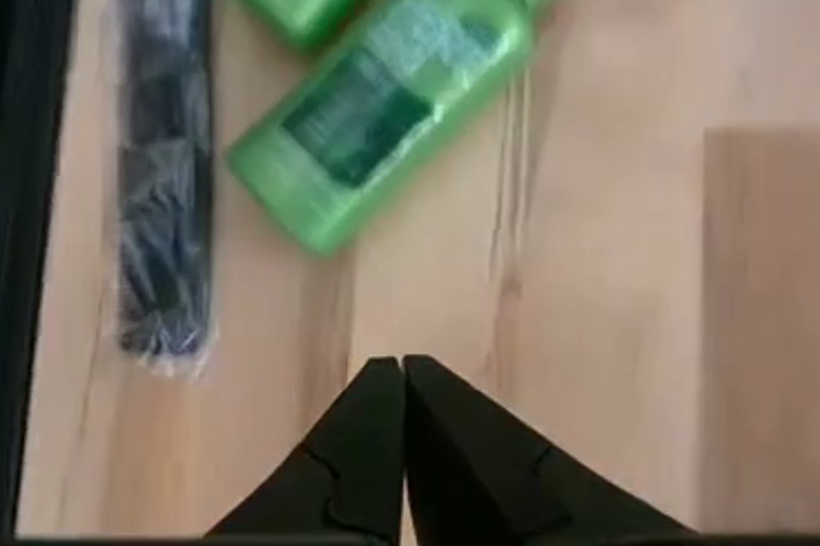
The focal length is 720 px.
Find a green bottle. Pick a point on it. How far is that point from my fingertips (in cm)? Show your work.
Where the fingertips would meet: pixel (411, 379), depth ≈ 10.9 cm
Green bottle: pixel (433, 54), depth ≈ 17.6 cm
Ahead = object depth - fingertip depth = 17.6 - 10.9 = 6.7 cm
Right of the fingertips ≈ 1.2 cm
Down from the fingertips ≈ -6.8 cm
Total distance = sqrt(ahead^2 + right^2 + down^2) = sqrt(6.7^2 + 1.2^2 + (-6.8)^2) = 9.6 cm
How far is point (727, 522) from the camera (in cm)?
18.1
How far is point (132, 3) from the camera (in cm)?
22.1
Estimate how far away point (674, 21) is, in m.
0.192
